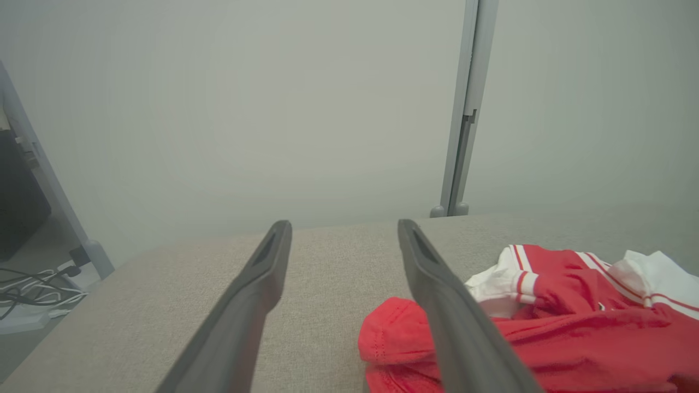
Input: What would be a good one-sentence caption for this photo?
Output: Two gripper fingers reach towards a crumpled red and white garment.
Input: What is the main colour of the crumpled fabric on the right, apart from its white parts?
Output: Red
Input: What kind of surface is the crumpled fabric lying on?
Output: A plain greyish-beige tabletop
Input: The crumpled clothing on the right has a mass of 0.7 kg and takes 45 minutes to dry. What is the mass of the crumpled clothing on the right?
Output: The crumpled clothing has a mass of 0.7 kg.
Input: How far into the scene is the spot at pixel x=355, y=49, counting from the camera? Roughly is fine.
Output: 0.57 m
